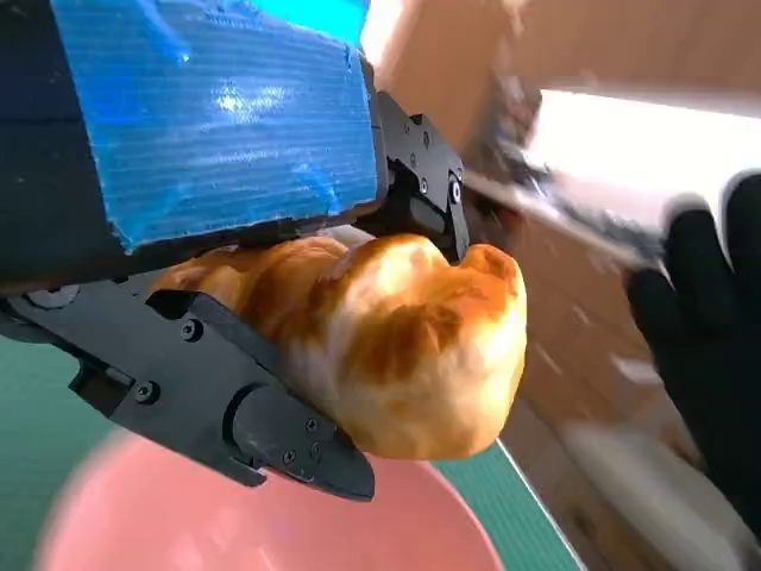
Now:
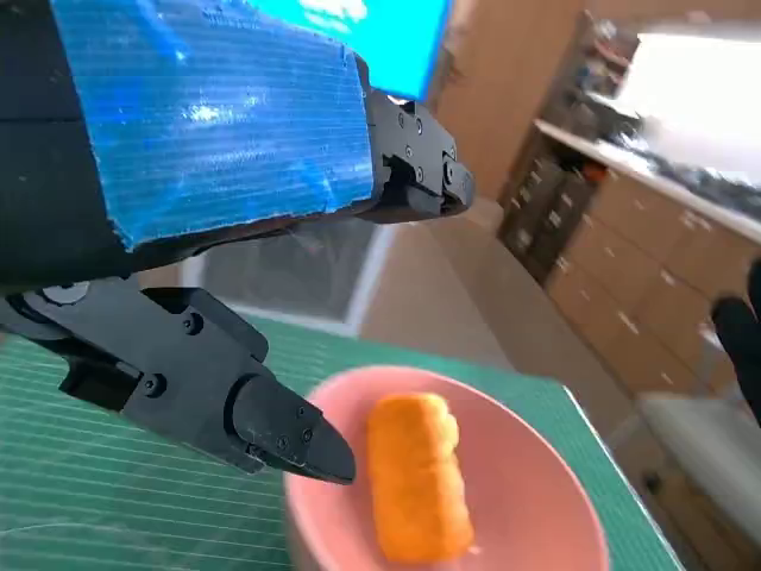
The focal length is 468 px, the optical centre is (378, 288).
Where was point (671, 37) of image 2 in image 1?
[569, 97]
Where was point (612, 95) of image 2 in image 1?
[523, 147]
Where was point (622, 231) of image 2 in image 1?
[539, 272]
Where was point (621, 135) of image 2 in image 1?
[532, 182]
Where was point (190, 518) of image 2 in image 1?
out of view
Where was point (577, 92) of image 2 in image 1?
[492, 145]
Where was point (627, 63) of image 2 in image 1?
[532, 118]
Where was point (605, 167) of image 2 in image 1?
[520, 212]
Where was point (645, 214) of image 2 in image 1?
[558, 256]
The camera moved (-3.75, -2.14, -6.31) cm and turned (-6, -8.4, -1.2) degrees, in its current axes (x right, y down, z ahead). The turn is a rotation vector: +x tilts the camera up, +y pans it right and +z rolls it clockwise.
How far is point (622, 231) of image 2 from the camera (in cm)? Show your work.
In image 1: (539, 272)
Lens distortion: small
Without the rotation = (539, 272) rotated by (6, 8.4, 1.2) degrees = (623, 224)
Parallax in y = 224 − 231 = -7 px, too small to triangulate
Depth by eye ≈ 227.2 cm
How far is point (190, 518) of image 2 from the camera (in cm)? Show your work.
In image 1: out of view, so can't triangulate
Depth by eye ≈ 30.3 cm
